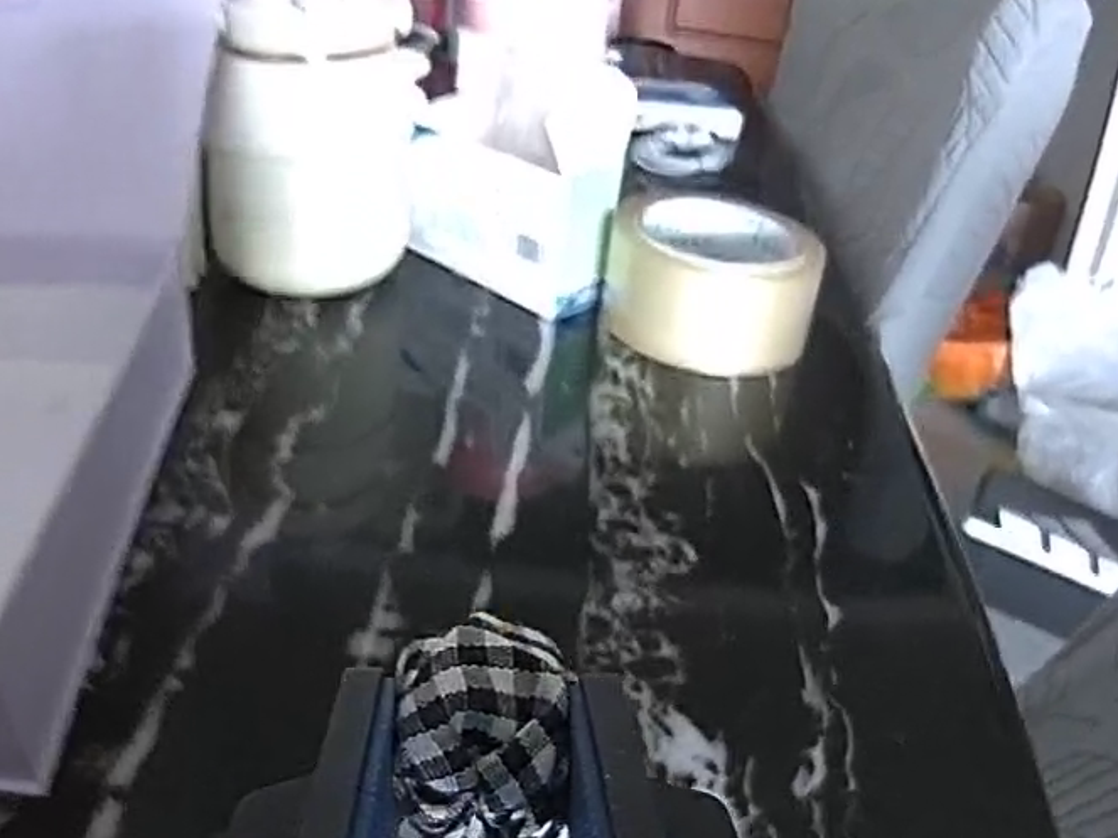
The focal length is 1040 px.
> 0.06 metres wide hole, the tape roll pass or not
Nope
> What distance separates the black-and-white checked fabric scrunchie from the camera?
~0.112 metres
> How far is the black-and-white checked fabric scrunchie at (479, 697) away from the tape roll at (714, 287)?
~0.358 metres
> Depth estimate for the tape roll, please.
~0.443 metres
